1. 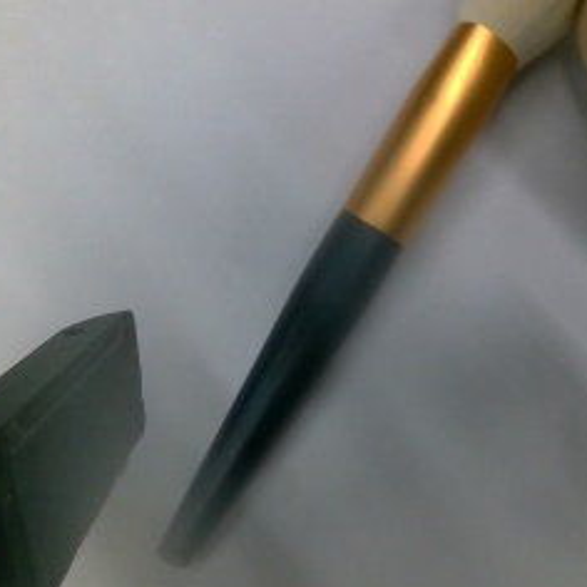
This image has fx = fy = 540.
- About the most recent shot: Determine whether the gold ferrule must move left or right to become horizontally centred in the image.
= left
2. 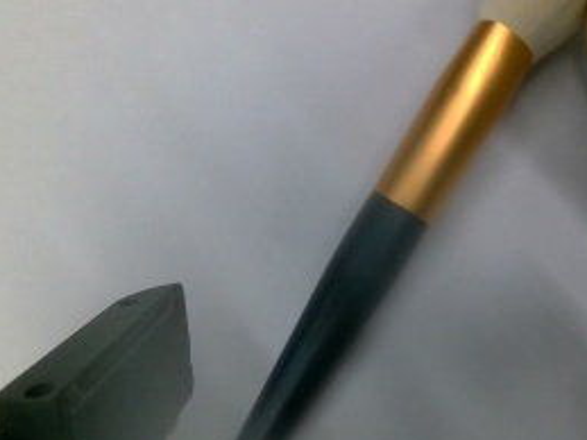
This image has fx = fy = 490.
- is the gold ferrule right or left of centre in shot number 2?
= right
